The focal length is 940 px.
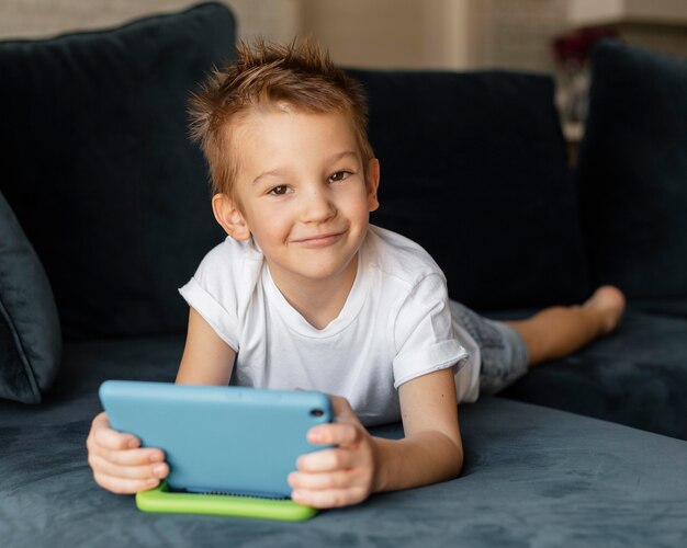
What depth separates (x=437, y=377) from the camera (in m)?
1.16

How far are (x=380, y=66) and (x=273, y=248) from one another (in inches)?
131

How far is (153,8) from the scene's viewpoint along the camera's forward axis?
354cm

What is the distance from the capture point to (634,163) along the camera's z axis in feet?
7.27

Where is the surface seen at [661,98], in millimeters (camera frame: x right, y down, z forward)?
(751, -416, 2232)

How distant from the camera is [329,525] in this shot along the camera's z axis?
2.89 ft

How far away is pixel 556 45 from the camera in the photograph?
4426mm

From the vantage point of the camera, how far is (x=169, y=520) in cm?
90

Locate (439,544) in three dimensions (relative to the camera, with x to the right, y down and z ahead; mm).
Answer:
(85, 238, 832)

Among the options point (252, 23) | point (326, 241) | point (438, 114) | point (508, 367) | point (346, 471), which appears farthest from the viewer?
point (252, 23)

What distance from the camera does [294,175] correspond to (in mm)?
1088

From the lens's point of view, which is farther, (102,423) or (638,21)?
(638,21)

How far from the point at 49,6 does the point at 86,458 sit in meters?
2.66

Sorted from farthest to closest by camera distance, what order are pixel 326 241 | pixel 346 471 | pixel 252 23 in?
pixel 252 23 > pixel 326 241 > pixel 346 471

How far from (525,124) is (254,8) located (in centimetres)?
193

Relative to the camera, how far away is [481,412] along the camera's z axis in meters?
1.34

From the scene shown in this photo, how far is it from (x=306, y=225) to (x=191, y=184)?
2.41ft

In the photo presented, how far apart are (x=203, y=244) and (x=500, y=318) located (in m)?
0.63

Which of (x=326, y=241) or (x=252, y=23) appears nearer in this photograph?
(x=326, y=241)

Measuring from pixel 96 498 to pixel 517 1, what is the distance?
3921 millimetres

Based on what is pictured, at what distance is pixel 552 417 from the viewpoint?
4.26ft

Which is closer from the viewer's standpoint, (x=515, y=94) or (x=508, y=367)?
(x=508, y=367)

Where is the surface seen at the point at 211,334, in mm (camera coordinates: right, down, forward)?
(-174, 80, 1244)
